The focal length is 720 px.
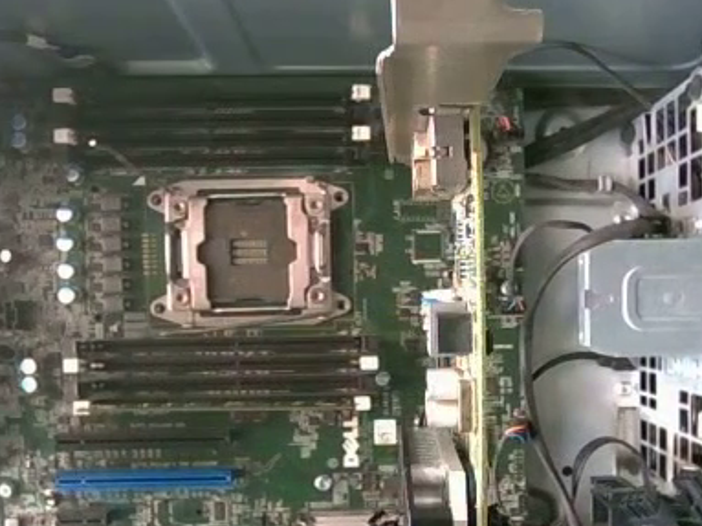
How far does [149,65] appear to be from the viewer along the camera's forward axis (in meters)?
0.377

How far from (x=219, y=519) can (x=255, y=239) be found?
14.7 cm

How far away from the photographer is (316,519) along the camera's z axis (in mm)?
367

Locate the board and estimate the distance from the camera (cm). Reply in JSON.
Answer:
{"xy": [228, 415], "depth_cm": 37.4}

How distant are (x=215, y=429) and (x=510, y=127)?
214 millimetres

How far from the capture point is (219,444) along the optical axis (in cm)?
37.3

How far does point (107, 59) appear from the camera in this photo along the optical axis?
373mm

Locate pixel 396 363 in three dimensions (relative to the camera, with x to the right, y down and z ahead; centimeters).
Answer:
(2.4, 5.3, 37.3)

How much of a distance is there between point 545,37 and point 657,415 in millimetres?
191

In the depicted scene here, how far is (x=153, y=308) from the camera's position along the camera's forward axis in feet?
1.247

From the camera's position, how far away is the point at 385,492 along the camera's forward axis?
1.207ft

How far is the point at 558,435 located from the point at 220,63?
26.0 cm

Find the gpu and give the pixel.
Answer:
[446,65]

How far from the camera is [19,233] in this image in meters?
0.387

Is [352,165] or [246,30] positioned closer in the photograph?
[246,30]

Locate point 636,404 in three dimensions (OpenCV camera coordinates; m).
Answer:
(0.156, 0.076, 0.377)

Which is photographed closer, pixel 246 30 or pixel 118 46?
pixel 246 30

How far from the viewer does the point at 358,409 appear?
0.366 m

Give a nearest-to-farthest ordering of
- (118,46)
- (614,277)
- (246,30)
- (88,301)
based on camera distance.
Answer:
(614,277) → (246,30) → (118,46) → (88,301)
